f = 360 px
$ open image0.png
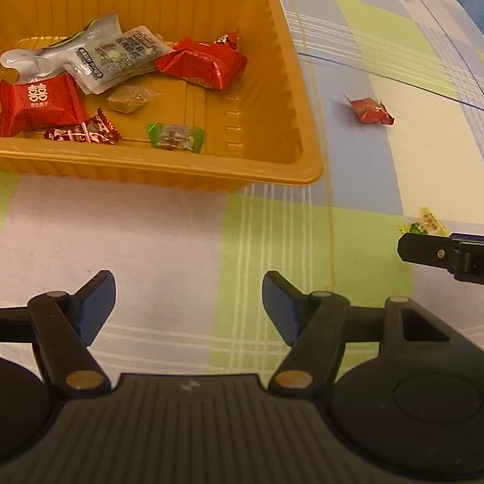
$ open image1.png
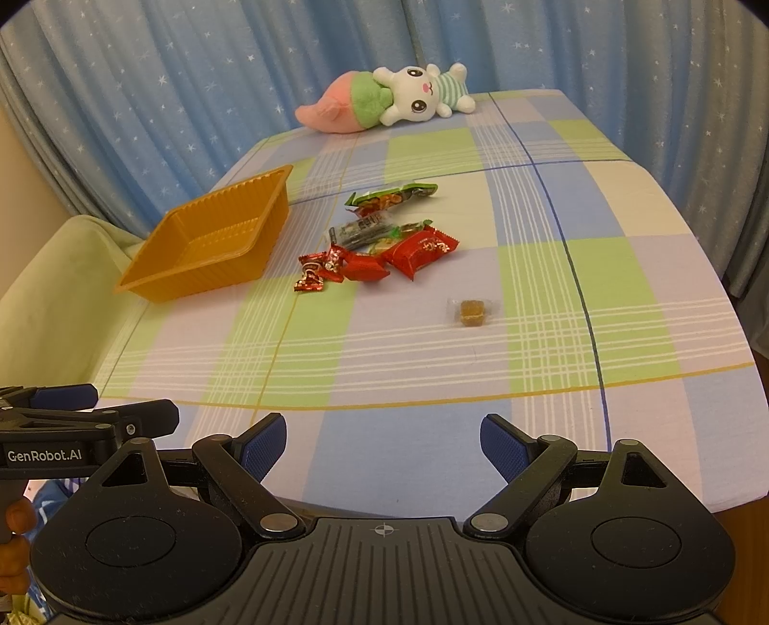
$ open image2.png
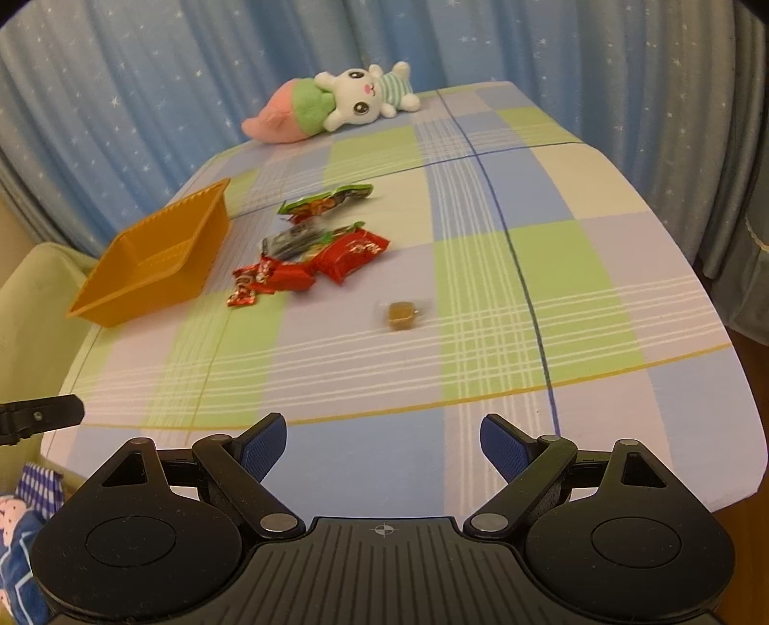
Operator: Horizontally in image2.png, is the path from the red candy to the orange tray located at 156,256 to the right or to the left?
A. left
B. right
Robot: A
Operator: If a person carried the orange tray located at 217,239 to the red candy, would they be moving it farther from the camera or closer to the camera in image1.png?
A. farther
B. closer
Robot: B
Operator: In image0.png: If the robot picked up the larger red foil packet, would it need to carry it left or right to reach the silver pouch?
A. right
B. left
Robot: B
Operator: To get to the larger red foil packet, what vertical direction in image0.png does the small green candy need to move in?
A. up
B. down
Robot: A
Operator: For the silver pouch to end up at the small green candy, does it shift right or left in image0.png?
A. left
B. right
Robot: B
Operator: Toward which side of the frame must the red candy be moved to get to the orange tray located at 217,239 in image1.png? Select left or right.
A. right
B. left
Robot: B
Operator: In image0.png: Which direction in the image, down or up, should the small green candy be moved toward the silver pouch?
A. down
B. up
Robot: B
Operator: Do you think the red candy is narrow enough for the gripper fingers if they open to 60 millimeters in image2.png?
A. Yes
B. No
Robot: A
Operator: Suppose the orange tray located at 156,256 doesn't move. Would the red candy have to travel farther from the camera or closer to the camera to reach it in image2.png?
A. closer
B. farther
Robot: B
